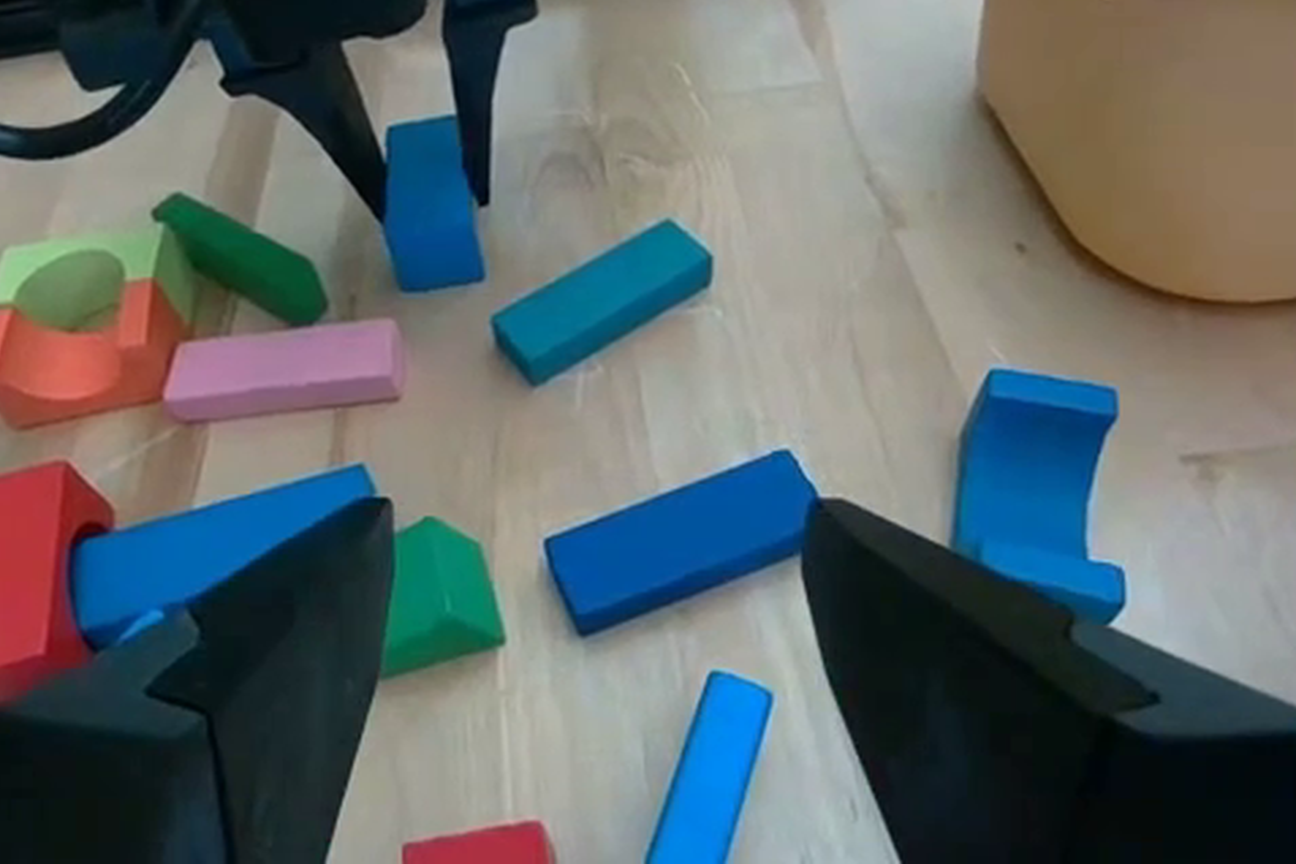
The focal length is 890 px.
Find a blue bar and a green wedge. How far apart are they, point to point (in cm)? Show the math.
Blue bar: at (677, 539), depth ≈ 22.8 cm
Green wedge: at (433, 585), depth ≈ 21.9 cm
Offset in the image plane ≈ 6.3 cm
Depth offset = 22.8 − 21.9 = 0.9 cm
Total distance = √(offset in the image plane² + depth offset²) = √(6.3² + 0.9²) = 6.4 cm
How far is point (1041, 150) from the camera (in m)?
0.29
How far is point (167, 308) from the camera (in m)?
0.30
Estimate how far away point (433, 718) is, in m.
0.22
